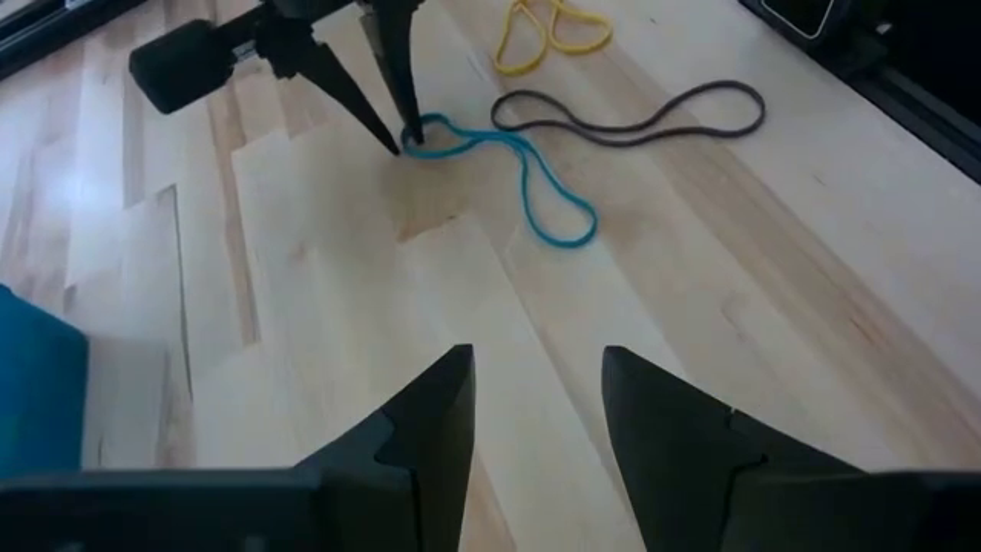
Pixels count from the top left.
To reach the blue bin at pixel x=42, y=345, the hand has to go left.
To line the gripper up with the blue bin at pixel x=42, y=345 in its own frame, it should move 25.4cm to the left and 6.8cm down.
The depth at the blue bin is 26.4cm.
